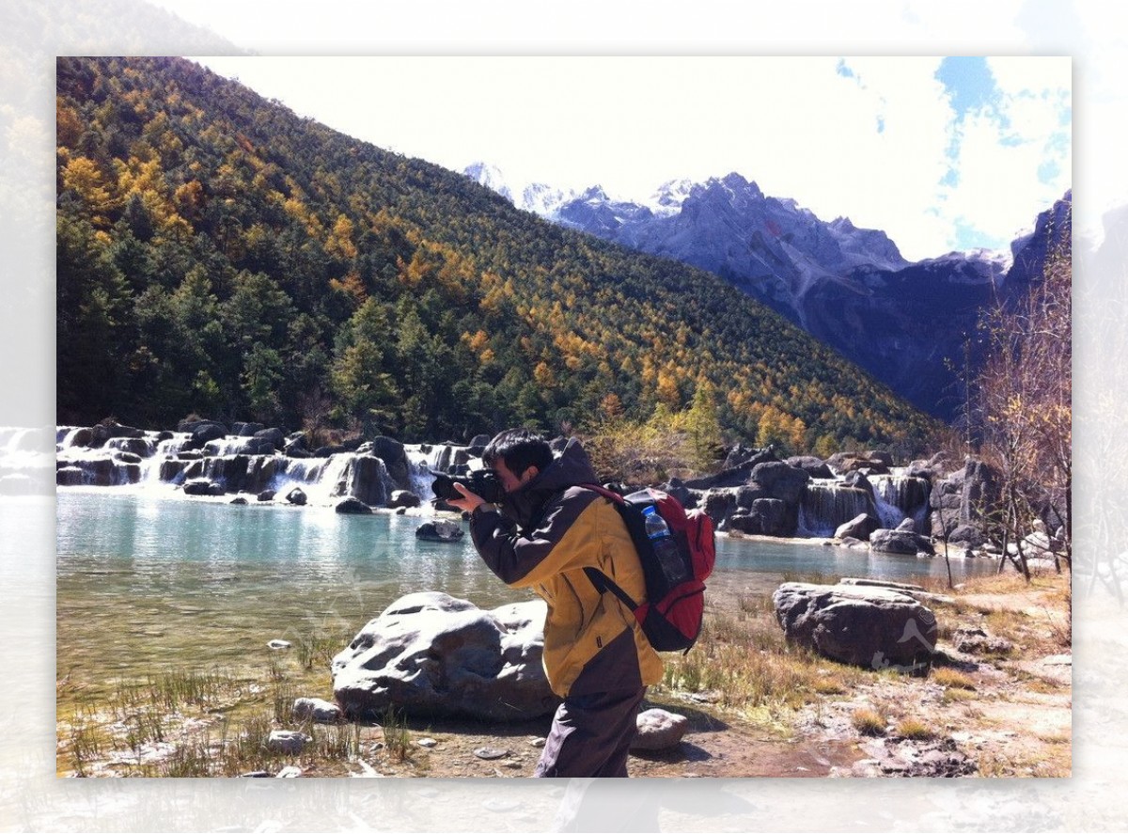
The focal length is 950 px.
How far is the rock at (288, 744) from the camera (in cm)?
400.0
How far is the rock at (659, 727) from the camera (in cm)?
405.5
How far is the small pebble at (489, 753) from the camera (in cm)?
399.0
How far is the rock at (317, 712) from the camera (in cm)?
410.9
